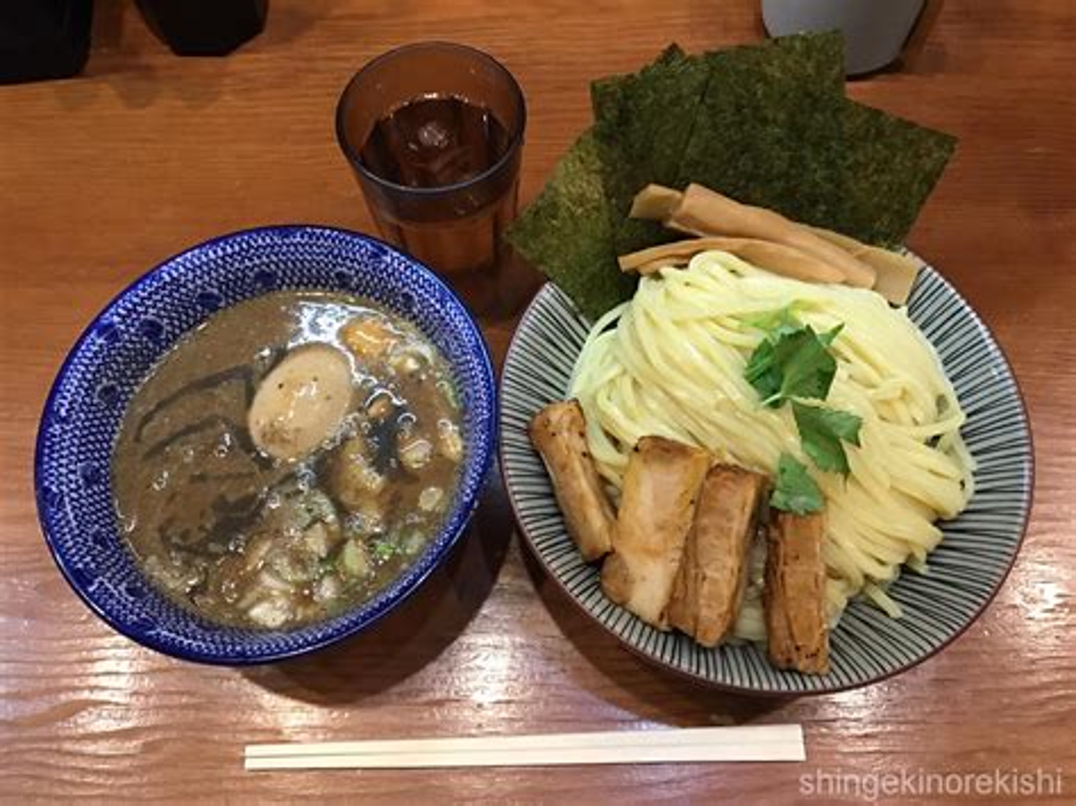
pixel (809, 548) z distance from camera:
542 mm
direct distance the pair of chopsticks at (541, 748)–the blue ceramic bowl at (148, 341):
226 mm
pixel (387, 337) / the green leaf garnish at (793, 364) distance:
166 mm
